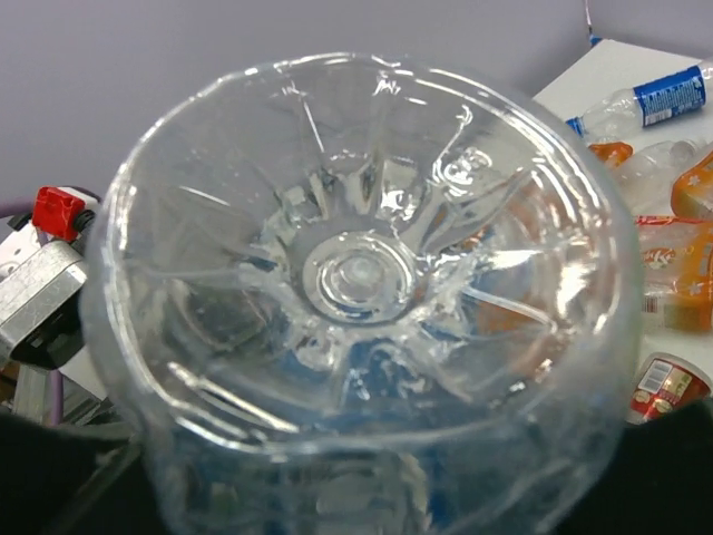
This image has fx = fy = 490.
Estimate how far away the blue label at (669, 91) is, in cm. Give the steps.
Actual size ≈ 5.3 cm
Edge pixels: (664, 77), (678, 115)
Size in the image = sqrt((678 - 664)^2 + (115 - 77)^2) = 40 px
Depth = focal length * actual size / size in the image = 490 * 5.3 / 40 = 64.9 cm
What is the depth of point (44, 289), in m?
0.180
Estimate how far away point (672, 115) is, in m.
0.647
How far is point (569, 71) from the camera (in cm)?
83.1
